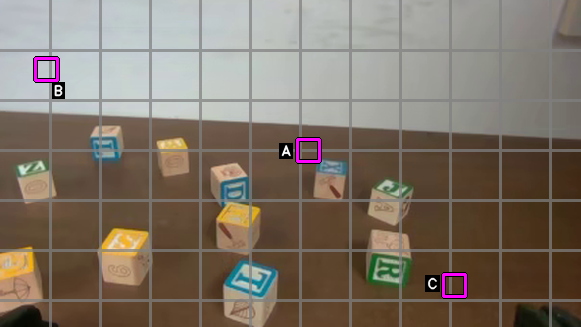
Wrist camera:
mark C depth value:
14.1 inches
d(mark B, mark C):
22.5 inches
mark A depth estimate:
22.1 inches
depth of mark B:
23.2 inches
